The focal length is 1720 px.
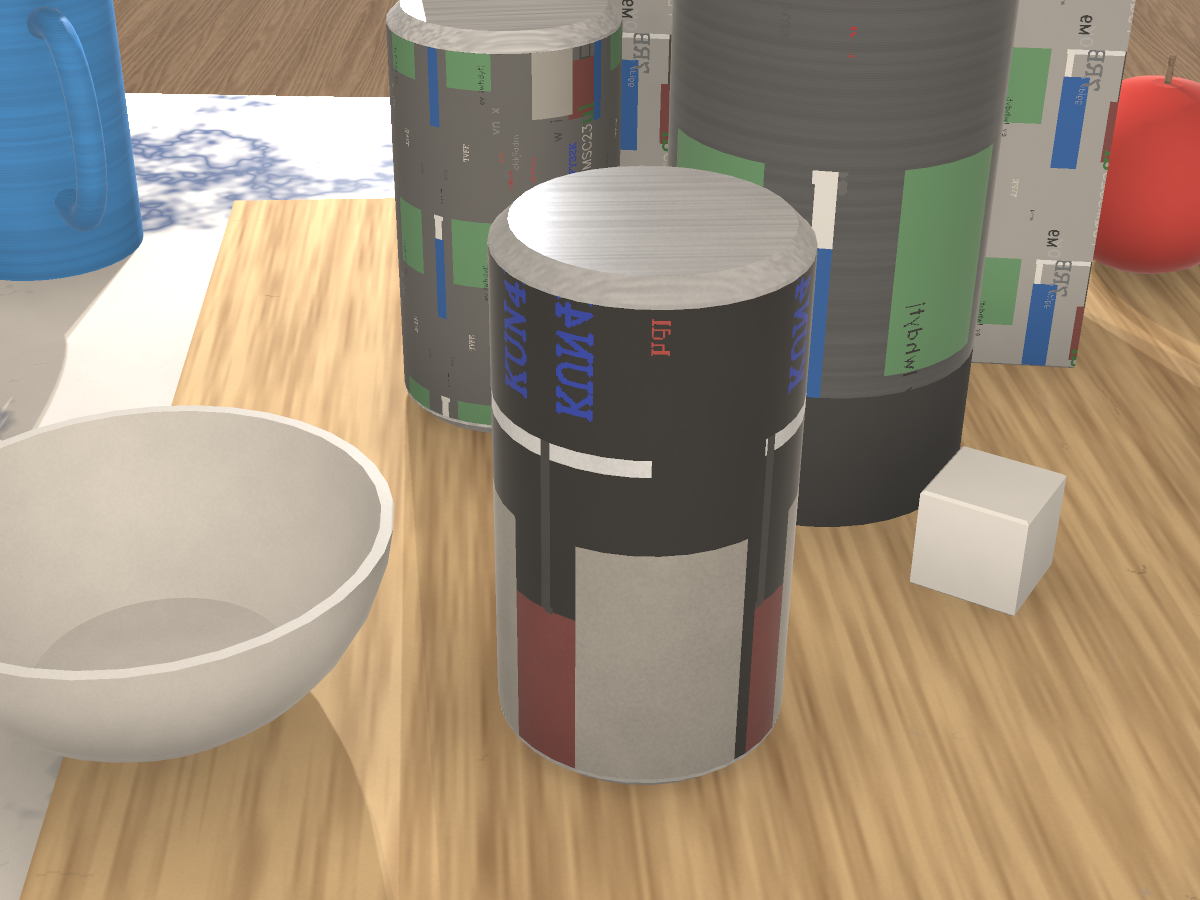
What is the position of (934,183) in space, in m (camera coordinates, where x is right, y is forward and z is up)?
(0.083, 0.428, 0.066)

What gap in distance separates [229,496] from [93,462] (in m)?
0.034

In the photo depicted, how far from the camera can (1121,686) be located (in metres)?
0.411

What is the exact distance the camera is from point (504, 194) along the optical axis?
0.473 meters

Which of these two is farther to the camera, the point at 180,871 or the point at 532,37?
the point at 532,37

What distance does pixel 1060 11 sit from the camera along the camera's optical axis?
1.642 feet

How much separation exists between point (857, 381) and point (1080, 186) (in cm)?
12.7

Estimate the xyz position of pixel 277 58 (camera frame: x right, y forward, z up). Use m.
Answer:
(-0.576, 3.069, 0.699)

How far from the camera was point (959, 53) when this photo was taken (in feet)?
1.355

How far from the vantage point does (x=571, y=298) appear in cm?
32.0

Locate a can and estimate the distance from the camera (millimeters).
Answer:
[646,464], 333 millimeters

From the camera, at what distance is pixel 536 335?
330mm

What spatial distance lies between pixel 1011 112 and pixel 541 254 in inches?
9.52

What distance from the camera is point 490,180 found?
0.471m

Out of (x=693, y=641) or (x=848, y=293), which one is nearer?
(x=693, y=641)

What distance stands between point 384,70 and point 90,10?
2.491m

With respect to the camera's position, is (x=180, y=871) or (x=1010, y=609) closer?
(x=180, y=871)

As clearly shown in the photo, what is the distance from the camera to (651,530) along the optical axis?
341 millimetres

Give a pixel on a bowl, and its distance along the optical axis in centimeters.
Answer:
(178, 576), 43.2 centimeters
